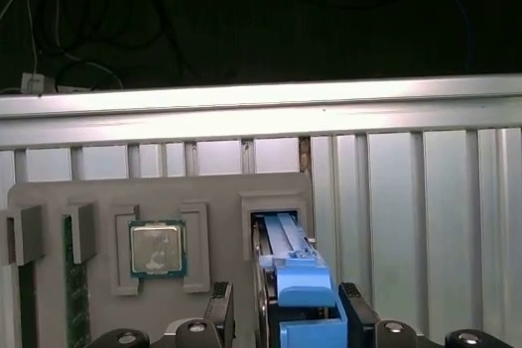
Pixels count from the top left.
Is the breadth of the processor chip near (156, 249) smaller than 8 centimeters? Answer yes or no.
yes

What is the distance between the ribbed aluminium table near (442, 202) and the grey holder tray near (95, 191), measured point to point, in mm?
About 238 millimeters.

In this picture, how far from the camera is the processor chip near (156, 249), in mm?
Maybe 251 millimeters.

